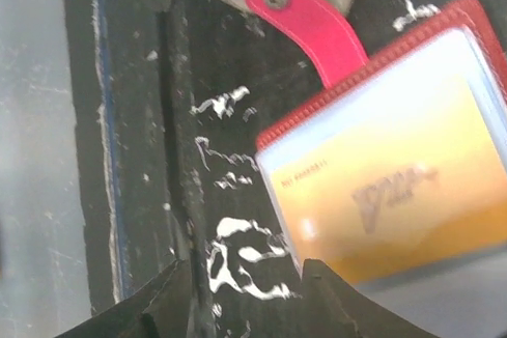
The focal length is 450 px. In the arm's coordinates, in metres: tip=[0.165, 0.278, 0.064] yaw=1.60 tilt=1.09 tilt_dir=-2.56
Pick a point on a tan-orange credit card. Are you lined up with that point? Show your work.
Tan-orange credit card: pixel (398, 201)
Going straight down, the gripper lands at: (336, 254)
Offset right in the image ~ 0.035 m
Offset up in the image ~ 0.022 m
Image right, in the arm's axes = (cos(yaw), sin(yaw)) = (cos(1.60), sin(1.60)) = (-0.029, 1.000)
Image up, in the arm's axes = (-sin(yaw), cos(yaw)) = (-1.000, -0.029)
Move = offset right * image right + offset up * image up = 0.035 * (-0.029, 1.000) + 0.022 * (-1.000, -0.029) = (-0.023, 0.034) m
Goal = tip + move = (0.165, 0.278) + (-0.023, 0.034) = (0.142, 0.312) m
Distance to move = sqrt((-0.023)**2 + 0.034**2) = 0.041 m
Lined up (within 0.02 m)? 0.041 >= 0.02, so no
